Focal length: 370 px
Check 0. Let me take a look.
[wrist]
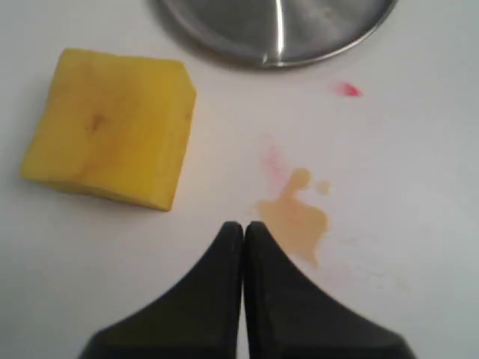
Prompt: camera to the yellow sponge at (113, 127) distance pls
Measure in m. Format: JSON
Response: {"answer_m": 0.276}

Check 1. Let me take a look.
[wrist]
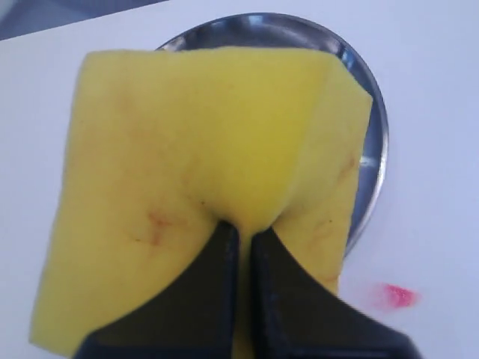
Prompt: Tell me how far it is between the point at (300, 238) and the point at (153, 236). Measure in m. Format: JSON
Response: {"answer_m": 0.056}

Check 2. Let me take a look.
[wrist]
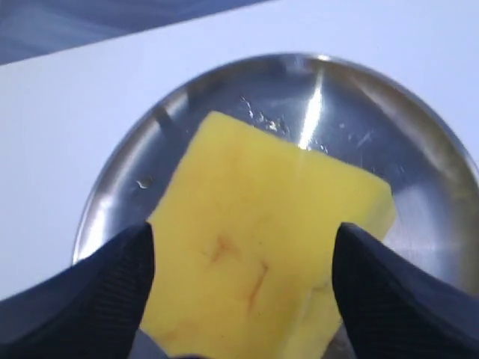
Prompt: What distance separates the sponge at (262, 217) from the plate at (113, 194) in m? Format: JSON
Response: {"answer_m": 0.148}

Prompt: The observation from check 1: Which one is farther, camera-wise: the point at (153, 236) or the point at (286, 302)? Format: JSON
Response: {"answer": "point at (153, 236)"}

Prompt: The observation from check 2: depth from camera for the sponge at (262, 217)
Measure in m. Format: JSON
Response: {"answer_m": 0.171}

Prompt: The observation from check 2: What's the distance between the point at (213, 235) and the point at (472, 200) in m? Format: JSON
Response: {"answer_m": 0.134}

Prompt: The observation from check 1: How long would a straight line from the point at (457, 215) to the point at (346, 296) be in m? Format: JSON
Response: {"answer_m": 0.083}

